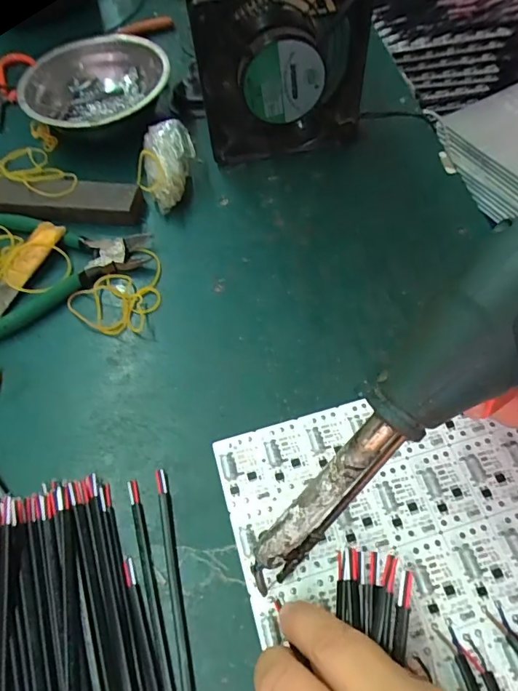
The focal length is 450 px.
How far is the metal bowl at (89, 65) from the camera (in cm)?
39.9
